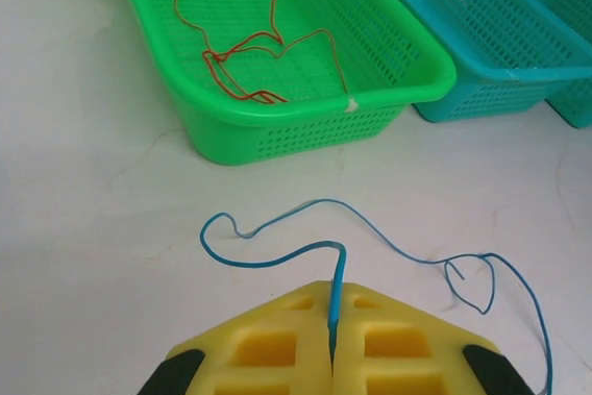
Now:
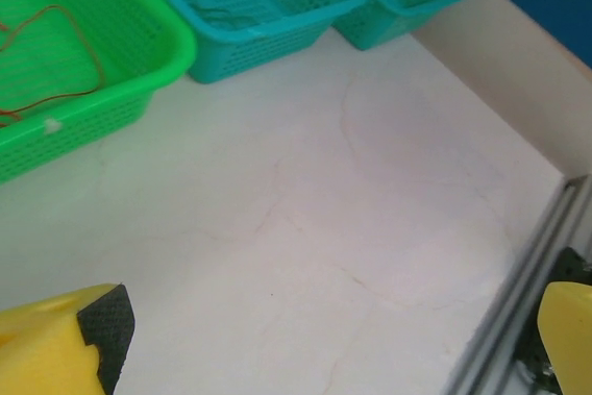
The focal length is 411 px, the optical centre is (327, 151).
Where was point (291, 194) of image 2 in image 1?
[511, 246]
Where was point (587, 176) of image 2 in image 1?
out of view
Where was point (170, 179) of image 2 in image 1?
[398, 197]
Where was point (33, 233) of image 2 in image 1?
[285, 209]
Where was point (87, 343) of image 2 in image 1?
on the gripper
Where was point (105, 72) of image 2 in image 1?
[350, 91]
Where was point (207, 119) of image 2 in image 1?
[431, 153]
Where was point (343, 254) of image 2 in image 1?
[569, 330]
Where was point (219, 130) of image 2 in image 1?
[441, 166]
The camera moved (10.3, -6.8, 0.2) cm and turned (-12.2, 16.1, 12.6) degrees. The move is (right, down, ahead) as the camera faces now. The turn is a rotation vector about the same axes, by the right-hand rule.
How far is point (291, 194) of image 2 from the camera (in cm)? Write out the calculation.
Match in image 1: (511, 246)
Lens distortion: small
Without the rotation = (511, 246) rotated by (12.2, -16.1, -12.6) degrees = (389, 127)
Disparity in x = 389 − 291 = 98 px
Pixels from centre = 389 − 327 = 62 px
Depth = (focal length × move right − pixels from centre × move ahead) / disparity = (411 × 10.3 − 62 × 0.2) / 98 = (4233.3 − 12.4) / 98 = 4220.9 / 98 = 43.1 cm
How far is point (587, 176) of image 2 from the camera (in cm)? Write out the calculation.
Match in image 1: out of view, so can't triangulate
Depth ≈ 68.7 cm
